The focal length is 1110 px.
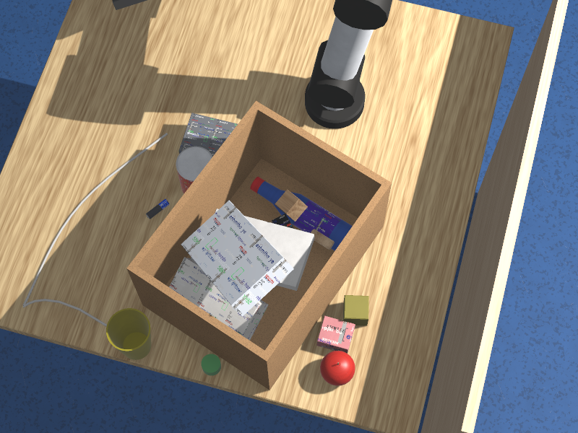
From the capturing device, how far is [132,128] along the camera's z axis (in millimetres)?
2304

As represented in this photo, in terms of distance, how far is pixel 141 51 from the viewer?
7.778 ft

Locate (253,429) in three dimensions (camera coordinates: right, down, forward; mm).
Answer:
(-94, 571, 2971)

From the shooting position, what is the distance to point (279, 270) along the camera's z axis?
75.20 inches

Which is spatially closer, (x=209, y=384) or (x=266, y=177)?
(x=209, y=384)

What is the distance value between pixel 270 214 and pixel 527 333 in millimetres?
1136

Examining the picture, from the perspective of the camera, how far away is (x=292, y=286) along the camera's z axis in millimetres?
2023

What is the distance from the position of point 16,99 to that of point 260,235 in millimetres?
1629

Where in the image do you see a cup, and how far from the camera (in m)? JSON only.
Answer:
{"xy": [130, 333], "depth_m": 2.133}

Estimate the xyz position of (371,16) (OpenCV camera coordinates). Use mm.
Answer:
(141, -341, 1889)

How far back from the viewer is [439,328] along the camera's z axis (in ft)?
7.020

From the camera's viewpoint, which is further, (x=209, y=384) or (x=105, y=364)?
(x=105, y=364)

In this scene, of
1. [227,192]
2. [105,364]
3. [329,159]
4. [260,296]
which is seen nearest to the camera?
[260,296]

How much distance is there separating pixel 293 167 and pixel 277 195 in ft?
0.215

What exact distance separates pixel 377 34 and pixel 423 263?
1.725 ft

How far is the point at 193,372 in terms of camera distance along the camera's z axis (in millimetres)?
2111

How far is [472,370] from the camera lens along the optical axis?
192.7cm

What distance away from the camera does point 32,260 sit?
86.48 inches
